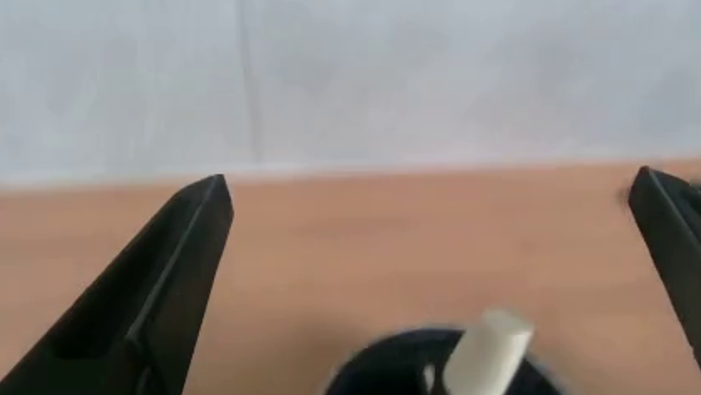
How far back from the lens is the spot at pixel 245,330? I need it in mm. Around 552 mm.
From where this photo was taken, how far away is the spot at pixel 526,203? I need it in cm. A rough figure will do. The camera is 76 cm from the spot at pixel 526,203.
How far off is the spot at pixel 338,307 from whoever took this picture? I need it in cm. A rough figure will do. Looks like 58 cm.
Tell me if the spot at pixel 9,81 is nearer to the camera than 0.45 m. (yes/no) no
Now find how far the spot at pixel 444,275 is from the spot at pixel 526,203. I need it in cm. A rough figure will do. Best guess: 21 cm.
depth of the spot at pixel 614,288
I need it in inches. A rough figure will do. That's 25 in.
